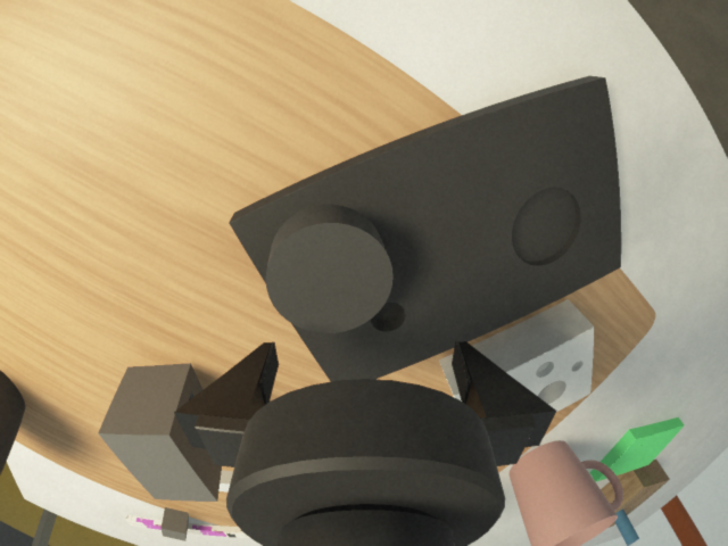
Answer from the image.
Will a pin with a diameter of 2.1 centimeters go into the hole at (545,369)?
no

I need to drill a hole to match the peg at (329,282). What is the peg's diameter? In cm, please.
5.3

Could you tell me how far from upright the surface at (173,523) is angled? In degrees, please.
1

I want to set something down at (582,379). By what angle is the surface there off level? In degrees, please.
0

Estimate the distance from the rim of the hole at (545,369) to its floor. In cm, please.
0.5

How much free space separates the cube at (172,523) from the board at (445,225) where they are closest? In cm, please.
26.6

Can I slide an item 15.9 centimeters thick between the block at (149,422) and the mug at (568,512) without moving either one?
yes

